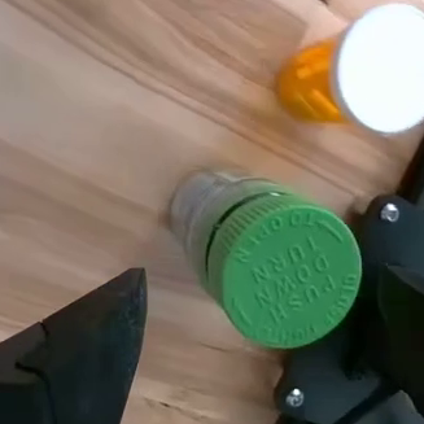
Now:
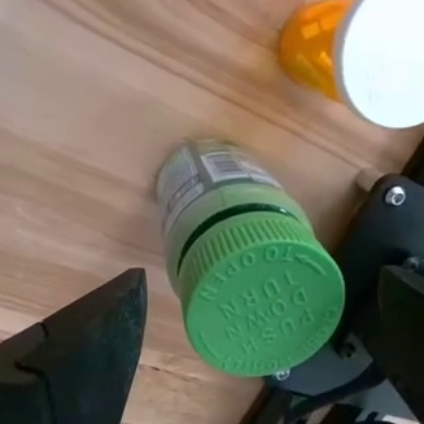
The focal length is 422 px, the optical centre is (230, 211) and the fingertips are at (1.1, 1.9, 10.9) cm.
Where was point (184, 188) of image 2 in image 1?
[204, 194]
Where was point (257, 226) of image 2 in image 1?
[280, 199]
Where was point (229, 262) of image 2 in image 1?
[260, 225]
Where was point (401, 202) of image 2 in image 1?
[396, 219]
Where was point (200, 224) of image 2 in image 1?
[224, 212]
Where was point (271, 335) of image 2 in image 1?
[297, 302]
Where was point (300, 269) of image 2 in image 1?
[321, 234]
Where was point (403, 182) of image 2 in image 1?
[396, 200]
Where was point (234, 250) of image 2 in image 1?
[263, 215]
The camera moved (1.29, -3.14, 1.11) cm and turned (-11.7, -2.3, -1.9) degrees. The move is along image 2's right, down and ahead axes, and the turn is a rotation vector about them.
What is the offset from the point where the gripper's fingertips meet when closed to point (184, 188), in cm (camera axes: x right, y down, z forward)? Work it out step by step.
Match in image 1: (204, 194)
Lens distortion: small
Corrected for the turn = (204, 194) rotated by (11.7, 2.3, 1.9) degrees = (223, 105)
Disparity in y = 105 − 188 = -83 px
Pixels from centre = 105 − 211 = -106 px
Depth = (focal length × move down − pixels from centre × move ahead) ÷ disparity = (422 × (-3.14) − (-106) × 1.11) ÷ (-83) = (-1325.08 − (-117.66)) ÷ (-83) = -1207.42 ÷ (-83) = 14.5 cm
Right of the camera = (x − centre x) × depth ÷ focal length = (184 − 230) × 14.5 ÷ 422 = -1.6 cm
Down from the camera = (y − centre y) × depth ÷ focal length = (188 − 211) × 14.5 ÷ 422 = -0.8 cm
From the fingertips = (right, down, depth) − fingertips = (-1.6, -0.8, 14.5) − (1.1, 1.9, 10.9) = (-2.7, -2.7, 3.6) cm
Would closing now pinch that exact spot? no
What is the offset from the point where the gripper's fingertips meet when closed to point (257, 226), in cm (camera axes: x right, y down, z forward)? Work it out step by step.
Match in image 1: (280, 199)
Lens distortion: small
Corrected for the turn = (280, 199) rotated by (11.7, 2.3, 1.9) degrees = (301, 113)
Disparity in y = 113 − 226 = -113 px
Pixels from centre = 113 − 211 = -98 px
Depth = (focal length × move down − pixels from centre × move ahead) ÷ disparity = (422 × (-3.14) − (-98) × 1.11) ÷ (-113) = (-1325.08 − (-108.78)) ÷ (-113) = -1216.3 ÷ (-113) = 10.8 cm
Right of the camera = (x − centre x) × depth ÷ focal length = (257 − 230) × 10.8 ÷ 422 = 0.7 cm
Down from the camera = (y − centre y) × depth ÷ focal length = (226 − 211) × 10.8 ÷ 422 = 0.4 cm
From the fingertips = (right, down, depth) − fingertips = (0.7, 0.4, 10.8) − (1.1, 1.9, 10.9) = (-0.4, -1.5, -0.1) cm
Would closing now pinch that exact spot? maybe
